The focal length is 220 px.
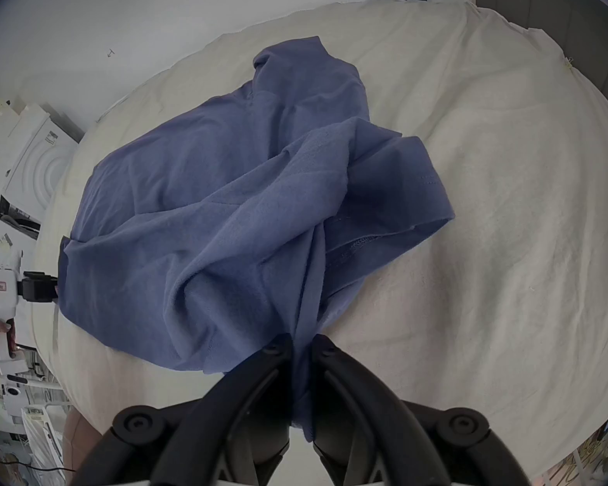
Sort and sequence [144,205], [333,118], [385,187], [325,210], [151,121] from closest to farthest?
[325,210], [385,187], [333,118], [144,205], [151,121]

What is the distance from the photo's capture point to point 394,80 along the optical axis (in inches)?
7.56

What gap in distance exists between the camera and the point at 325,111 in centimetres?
18.8

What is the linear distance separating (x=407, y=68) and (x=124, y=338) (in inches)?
17.60

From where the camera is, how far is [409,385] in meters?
0.111

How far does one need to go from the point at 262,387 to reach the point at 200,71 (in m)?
0.605

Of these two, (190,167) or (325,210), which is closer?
(325,210)

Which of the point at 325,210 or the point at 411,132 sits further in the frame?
the point at 411,132

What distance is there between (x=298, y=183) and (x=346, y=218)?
0.047 meters

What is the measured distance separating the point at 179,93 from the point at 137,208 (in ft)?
1.059

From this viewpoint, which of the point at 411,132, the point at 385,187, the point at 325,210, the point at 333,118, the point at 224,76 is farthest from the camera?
the point at 224,76

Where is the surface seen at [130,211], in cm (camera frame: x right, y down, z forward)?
(-21.6, -3.9, 21.8)

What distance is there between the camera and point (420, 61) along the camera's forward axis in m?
0.193

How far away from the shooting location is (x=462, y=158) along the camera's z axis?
0.474ft

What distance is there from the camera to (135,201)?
0.709 feet

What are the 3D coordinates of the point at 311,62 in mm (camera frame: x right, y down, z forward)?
(10, -235, 224)

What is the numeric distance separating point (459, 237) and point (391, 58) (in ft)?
0.831

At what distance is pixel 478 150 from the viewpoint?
0.469ft

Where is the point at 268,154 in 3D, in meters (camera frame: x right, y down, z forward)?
(-0.032, -0.079, 0.187)

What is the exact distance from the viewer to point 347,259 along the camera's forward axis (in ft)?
0.455

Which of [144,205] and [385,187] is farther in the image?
[144,205]

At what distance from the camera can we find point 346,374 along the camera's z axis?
0.069 m

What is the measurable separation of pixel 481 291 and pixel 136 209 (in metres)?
0.341
